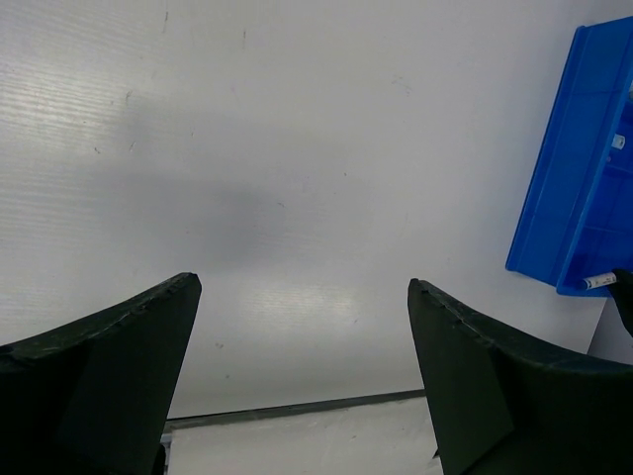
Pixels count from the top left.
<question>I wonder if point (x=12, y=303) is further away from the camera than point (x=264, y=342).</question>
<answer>Nope</answer>
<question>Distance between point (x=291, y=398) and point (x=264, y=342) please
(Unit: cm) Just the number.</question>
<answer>9</answer>
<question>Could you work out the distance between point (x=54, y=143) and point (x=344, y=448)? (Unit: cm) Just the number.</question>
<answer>48</answer>
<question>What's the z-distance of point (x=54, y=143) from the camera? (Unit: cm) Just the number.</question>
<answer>30</answer>
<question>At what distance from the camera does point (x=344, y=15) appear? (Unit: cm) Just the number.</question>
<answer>37</answer>
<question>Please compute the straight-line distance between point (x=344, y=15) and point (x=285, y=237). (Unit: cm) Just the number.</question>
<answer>22</answer>
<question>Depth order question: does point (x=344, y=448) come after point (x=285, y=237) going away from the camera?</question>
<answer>Yep</answer>
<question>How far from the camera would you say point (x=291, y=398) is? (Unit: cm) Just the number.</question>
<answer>46</answer>
